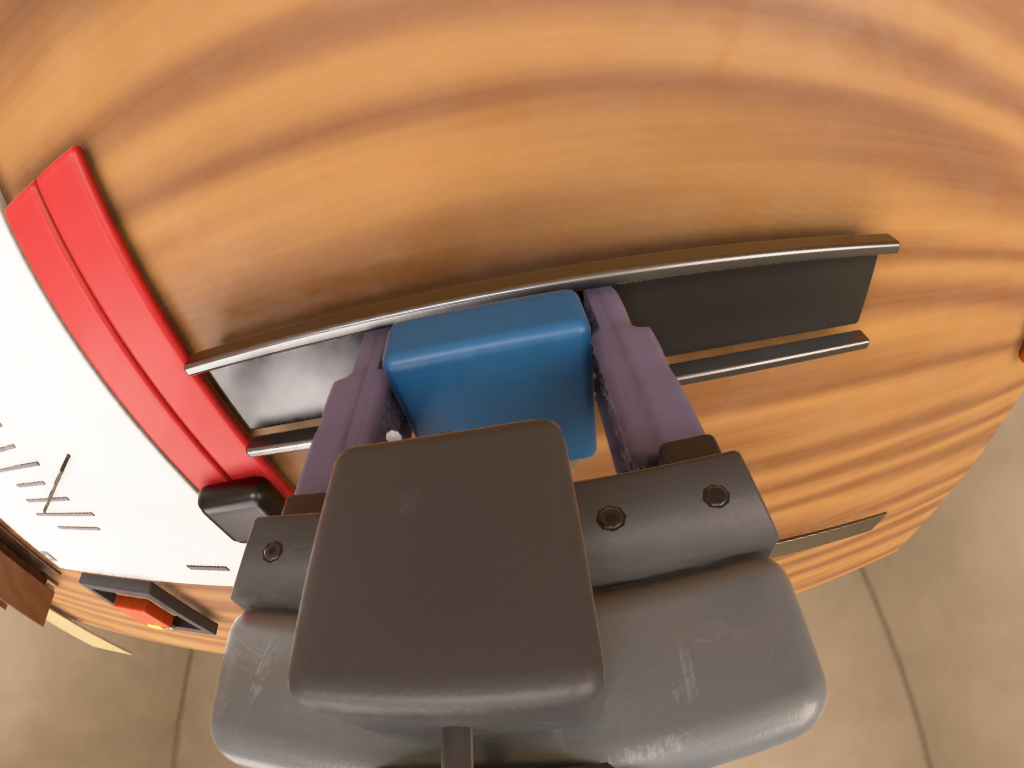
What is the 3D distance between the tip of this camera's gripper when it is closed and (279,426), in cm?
12.5

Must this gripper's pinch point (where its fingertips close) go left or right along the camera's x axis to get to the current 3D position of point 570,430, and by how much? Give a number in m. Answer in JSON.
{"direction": "right", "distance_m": 0.026}

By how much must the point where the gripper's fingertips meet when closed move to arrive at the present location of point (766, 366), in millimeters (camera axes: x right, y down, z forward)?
(115, 9, 13)

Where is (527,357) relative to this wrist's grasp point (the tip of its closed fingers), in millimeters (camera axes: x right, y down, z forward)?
(11, 9, -34)

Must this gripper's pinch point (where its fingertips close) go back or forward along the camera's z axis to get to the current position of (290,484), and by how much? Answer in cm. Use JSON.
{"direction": "forward", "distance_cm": 7.9}

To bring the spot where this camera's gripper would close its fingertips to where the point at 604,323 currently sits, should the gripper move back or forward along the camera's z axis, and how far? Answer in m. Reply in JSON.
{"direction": "back", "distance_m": 0.030}

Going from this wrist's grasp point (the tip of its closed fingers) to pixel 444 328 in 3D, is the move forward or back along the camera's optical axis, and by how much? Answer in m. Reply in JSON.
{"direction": "back", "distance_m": 0.030}

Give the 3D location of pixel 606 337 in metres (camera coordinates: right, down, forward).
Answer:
(0.026, -0.013, 0.122)

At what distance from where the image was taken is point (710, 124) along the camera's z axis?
125 mm

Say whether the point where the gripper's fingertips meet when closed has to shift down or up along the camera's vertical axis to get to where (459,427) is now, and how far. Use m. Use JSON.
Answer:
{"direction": "down", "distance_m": 0.030}

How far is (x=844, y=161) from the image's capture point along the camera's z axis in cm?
13.0

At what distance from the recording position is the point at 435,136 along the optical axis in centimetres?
12.5

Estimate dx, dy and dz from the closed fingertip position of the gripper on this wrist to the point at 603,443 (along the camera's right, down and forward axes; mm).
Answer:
(54, 48, 73)

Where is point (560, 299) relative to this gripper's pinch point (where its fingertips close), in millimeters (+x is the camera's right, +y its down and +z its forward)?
(21, -8, -29)

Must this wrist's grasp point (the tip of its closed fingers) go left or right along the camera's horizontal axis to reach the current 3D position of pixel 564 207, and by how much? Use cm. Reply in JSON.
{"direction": "right", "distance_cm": 2.5}

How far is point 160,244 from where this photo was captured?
133 mm

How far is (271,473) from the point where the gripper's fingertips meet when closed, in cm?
15.3

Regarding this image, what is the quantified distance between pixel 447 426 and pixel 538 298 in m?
0.05

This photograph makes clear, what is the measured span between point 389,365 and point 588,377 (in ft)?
0.19

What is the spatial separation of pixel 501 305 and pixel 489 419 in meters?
0.04
